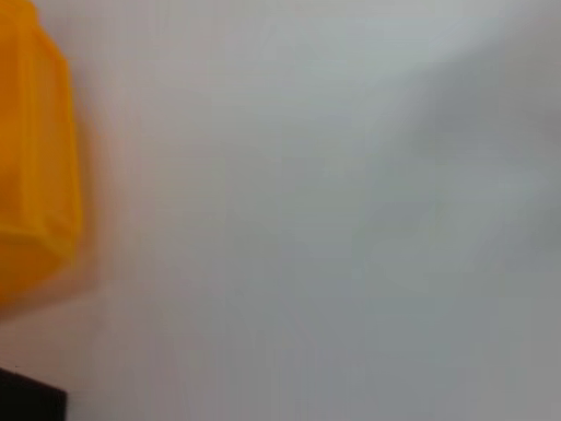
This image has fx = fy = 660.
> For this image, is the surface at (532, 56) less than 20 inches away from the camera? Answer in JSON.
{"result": true}
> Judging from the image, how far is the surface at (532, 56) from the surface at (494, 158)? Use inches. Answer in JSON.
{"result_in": 2.3}
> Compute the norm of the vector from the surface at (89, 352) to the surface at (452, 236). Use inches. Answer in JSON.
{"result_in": 6.7}
